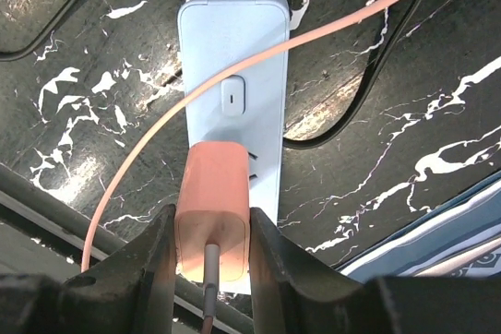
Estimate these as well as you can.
So if the small oval switch seen at 233,96 were to go to where the pale-blue power strip seen at 232,42 is, what's that move in the camera's left/right, up/down and forward/back?
left 0.001 m / up 0.019 m / back 0.010 m
When the salmon plug is moved to the small oval switch, is the motion up or down in the image?
up
